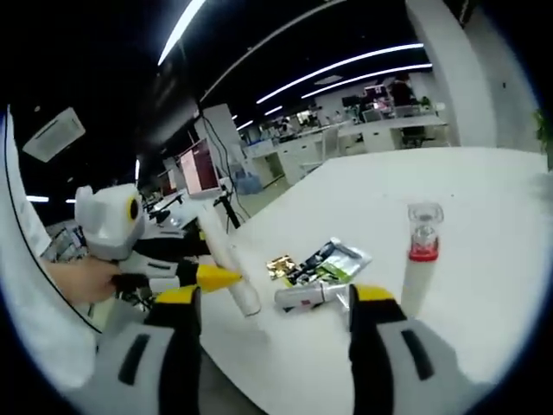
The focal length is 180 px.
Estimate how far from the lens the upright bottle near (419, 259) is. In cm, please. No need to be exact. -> 13 cm or so.
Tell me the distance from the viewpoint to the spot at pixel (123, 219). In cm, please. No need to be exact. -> Maybe 13 cm.
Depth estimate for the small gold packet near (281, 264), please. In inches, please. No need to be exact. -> It's roughly 16 in from the lens.
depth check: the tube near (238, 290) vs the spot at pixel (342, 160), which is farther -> The spot at pixel (342, 160) sits farther back.
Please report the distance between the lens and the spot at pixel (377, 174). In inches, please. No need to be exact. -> About 26 in.
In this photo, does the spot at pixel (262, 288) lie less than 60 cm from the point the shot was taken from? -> yep
